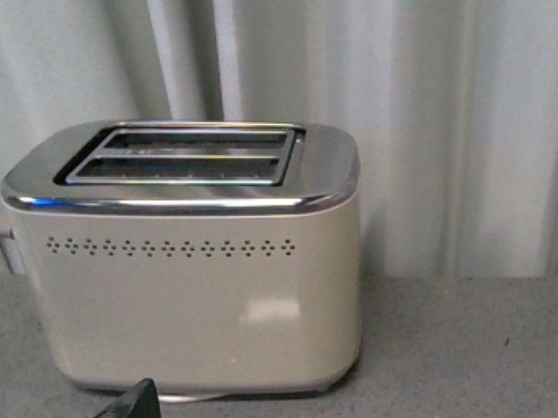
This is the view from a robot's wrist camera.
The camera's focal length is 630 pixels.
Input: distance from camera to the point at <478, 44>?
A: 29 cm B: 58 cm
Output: B
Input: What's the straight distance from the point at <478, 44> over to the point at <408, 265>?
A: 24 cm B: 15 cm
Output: A
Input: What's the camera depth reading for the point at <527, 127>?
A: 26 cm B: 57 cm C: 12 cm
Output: B
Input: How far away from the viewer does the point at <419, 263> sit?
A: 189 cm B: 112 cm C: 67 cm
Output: C
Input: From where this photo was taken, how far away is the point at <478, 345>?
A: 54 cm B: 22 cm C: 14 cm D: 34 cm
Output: A
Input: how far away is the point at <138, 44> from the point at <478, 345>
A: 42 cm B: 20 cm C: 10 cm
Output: A
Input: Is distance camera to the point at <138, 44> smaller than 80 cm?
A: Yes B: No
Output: A
